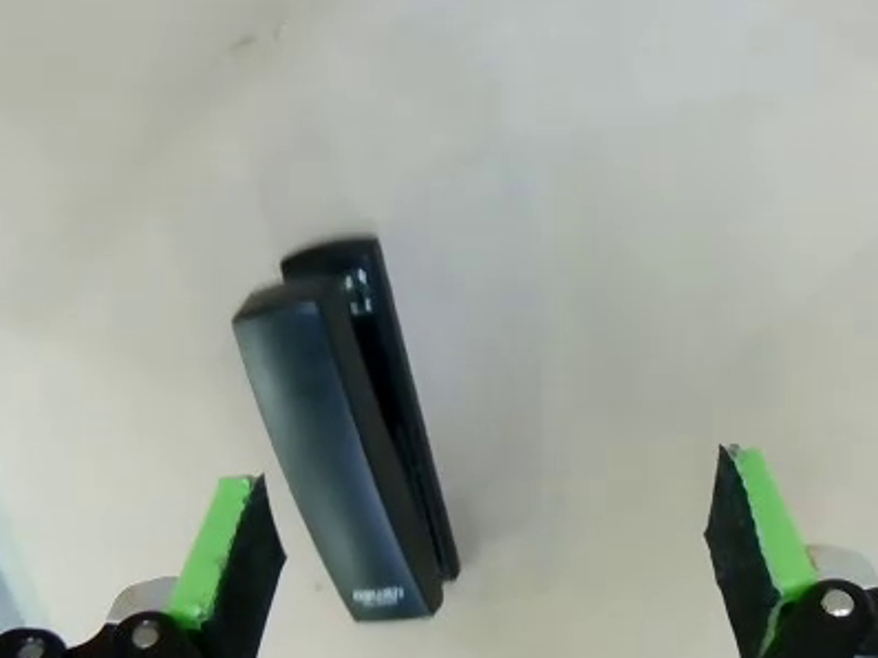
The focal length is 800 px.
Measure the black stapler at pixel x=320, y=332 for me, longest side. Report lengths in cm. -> around 12.1cm
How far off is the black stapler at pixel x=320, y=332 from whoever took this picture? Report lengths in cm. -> 20.6cm from the camera.
